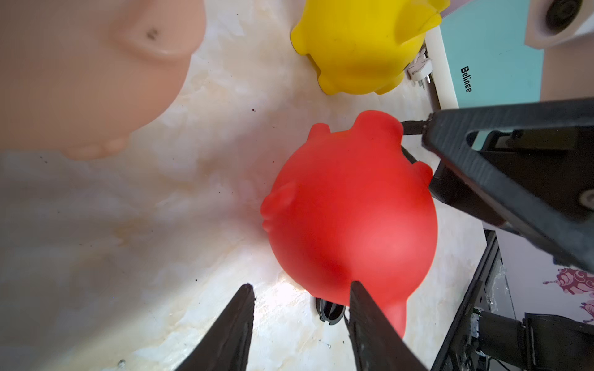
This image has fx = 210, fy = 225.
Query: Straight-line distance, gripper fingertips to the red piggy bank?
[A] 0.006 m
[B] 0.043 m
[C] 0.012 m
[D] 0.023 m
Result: B
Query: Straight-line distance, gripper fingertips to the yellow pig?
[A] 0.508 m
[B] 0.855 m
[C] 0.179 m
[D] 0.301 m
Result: C
